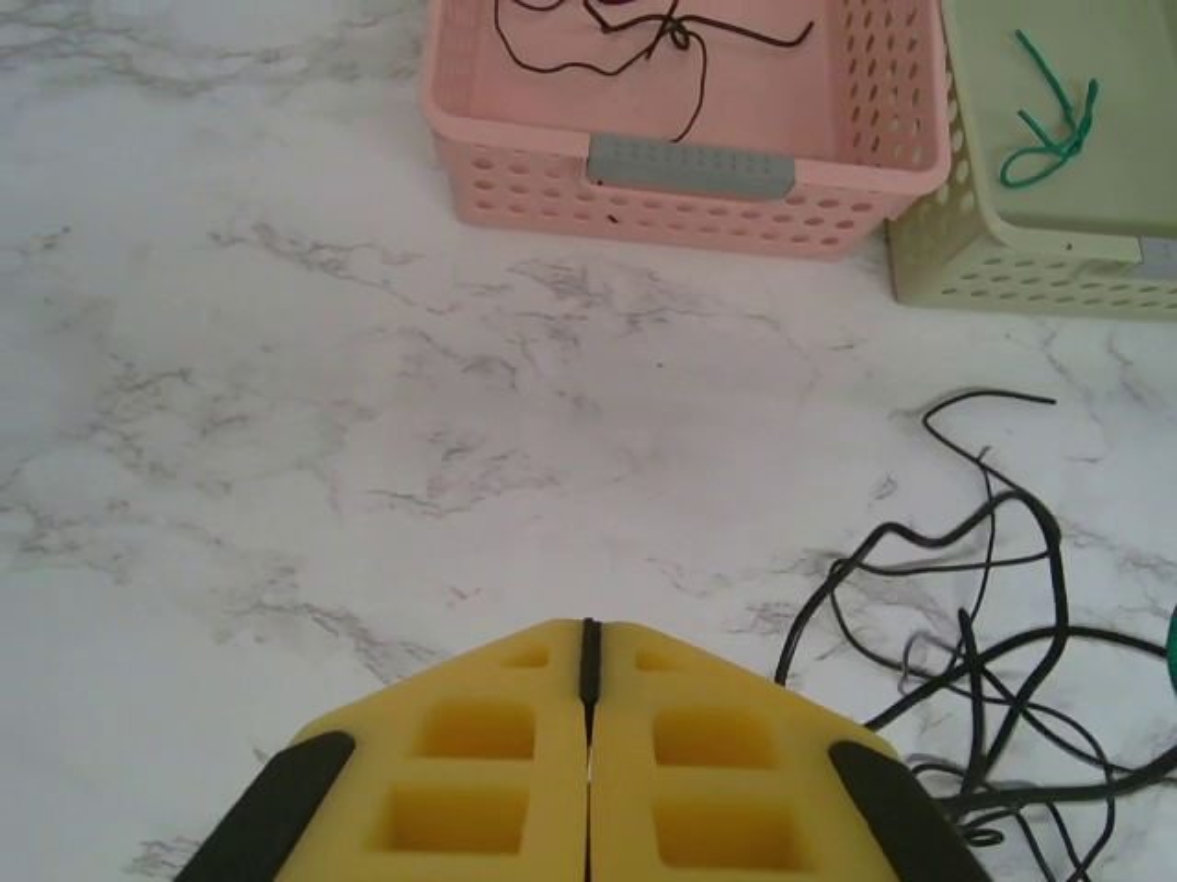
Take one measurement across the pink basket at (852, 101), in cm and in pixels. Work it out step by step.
Real size ≈ 20.4 cm
Edges: (433, 129), (948, 129)
Apparent size = 948 − 433 = 515 px
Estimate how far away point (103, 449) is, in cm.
30.2
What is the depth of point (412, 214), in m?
0.34
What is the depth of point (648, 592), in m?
0.31
